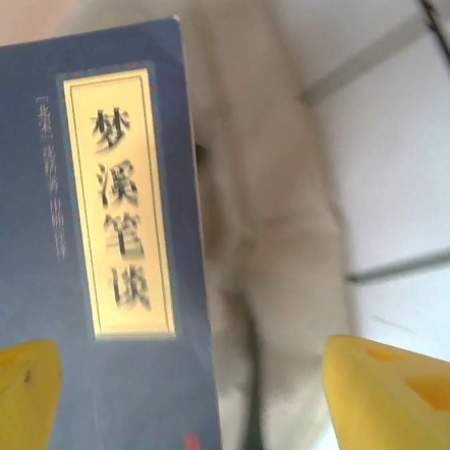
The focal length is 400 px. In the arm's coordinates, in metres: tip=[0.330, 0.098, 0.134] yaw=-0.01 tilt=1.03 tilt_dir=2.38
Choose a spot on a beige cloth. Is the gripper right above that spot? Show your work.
Beige cloth: at (271, 231)
Going straight down, the gripper lands at: (420, 315)
Offset right in the image ≈ -0.078 m
Offset up in the image ≈ 0.044 m
Image right, in the arm's axes = (cos(yaw), sin(yaw)) = (cos(-0.01), sin(-0.01)) = (1.000, -0.010)
Image up, in the arm's axes = (-sin(yaw), cos(yaw)) = (0.010, 1.000)
Move = offset right * image right + offset up * image up = -0.078 * (1.000, -0.010) + 0.044 * (0.010, 1.000) = (-0.078, 0.045) m
Target = tip + move = (0.330, 0.098) + (-0.078, 0.045) = (0.252, 0.143) m
Length of the move = sqrt((-0.078)^2 + 0.045^2) = 0.090 m
Lined up (within 0.02 m)? 0.090 >= 0.02, so no
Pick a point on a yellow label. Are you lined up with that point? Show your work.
Yellow label: at (108, 106)
Going straight down, the gripper lands at: (420, 315)
Offset right in the image ≈ -0.042 m
Offset up in the image ≈ 0.077 m
Image right, in the arm's axes = (cos(yaw), sin(yaw)) = (cos(-0.01), sin(-0.01)) = (1.000, -0.010)
Image up, in the arm's axes = (-sin(yaw), cos(yaw)) = (0.010, 1.000)
Move = offset right * image right + offset up * image up = -0.042 * (1.000, -0.010) + 0.077 * (0.010, 1.000) = (-0.041, 0.077) m
Target = tip + move = (0.330, 0.098) + (-0.041, 0.077) = (0.289, 0.175) m
Length of the move = sqrt((-0.041)^2 + 0.077^2) = 0.087 m
Lined up (within 0.02 m)? 0.087 >= 0.02, so no
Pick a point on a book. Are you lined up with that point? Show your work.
Book: at (26, 170)
Going straight down, the gripper lands at: (420, 315)
Offset right in the image ≈ -0.070 m
Offset up in the image ≈ 0.057 m
Image right, in the arm's axes = (cos(yaw), sin(yaw)) = (cos(-0.01), sin(-0.01)) = (1.000, -0.010)
Image up, in the arm's axes = (-sin(yaw), cos(yaw)) = (0.010, 1.000)
Move = offset right * image right + offset up * image up = -0.070 * (1.000, -0.010) + 0.057 * (0.010, 1.000) = (-0.069, 0.058) m
Target = tip + move = (0.330, 0.098) + (-0.069, 0.058) = (0.261, 0.156) m
Length of the move = sqrt((-0.069)^2 + 0.058^2) = 0.090 m
Lined up (within 0.02 m)? 0.090 >= 0.02, so no
